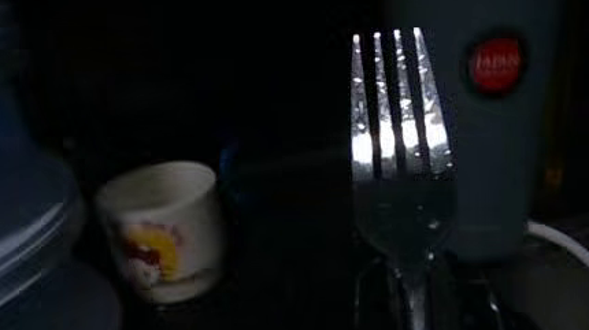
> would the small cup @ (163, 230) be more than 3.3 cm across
yes
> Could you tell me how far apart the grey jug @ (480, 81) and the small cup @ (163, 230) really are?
Approximately 24.5 cm.
